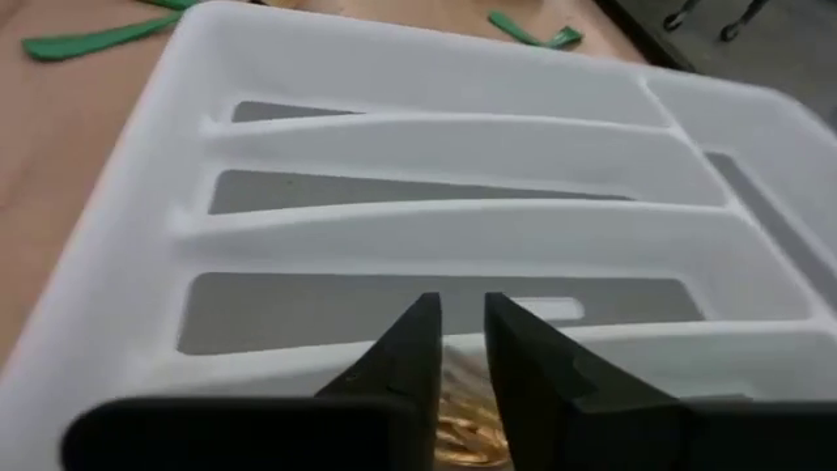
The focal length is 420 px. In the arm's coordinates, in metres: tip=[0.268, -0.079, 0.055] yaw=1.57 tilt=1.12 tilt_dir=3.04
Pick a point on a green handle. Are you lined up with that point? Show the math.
Green handle: at (54, 47)
Spot straight below the gripper: (417, 398)
Gap right in the image ≈ -0.210 m
Gap up in the image ≈ 0.178 m
Image right, in the arm's axes = (cos(yaw), sin(yaw)) = (cos(1.57), sin(1.57)) = (0.001, 1.000)
Image up, in the arm's axes = (-sin(yaw), cos(yaw)) = (-1.000, 0.001)
Move = gap right × image right + gap up × image up = -0.210 × (0.001, 1.000) + 0.178 × (-1.000, 0.001) = (-0.178, -0.210) m
Target = tip + move = (0.268, -0.079) + (-0.178, -0.210) = (0.090, -0.289) m
Length of the move = √((-0.178)² + (-0.210)²) = 0.275 m
Lined up (within 0.02 m)? 0.275 ≥ 0.02, so no
